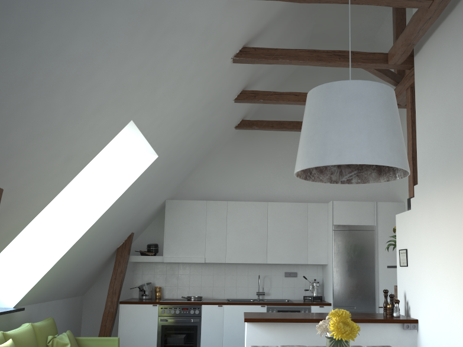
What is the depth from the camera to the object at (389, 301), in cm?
545.1
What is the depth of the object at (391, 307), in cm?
536.0
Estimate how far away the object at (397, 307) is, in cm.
539.2
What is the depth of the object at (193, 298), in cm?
760.5
